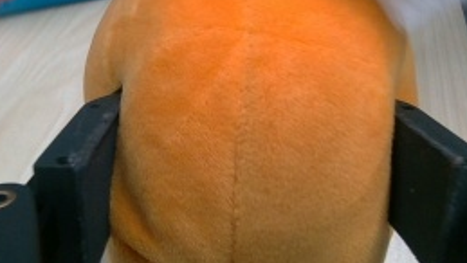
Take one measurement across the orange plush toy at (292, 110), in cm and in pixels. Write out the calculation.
Real size ≈ 5.5 cm
Endpoints: (121, 110), (393, 110)
Size in the image = 393 - 121 = 272 px
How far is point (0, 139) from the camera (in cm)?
20.8
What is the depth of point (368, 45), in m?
0.076
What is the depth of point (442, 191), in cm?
7.0
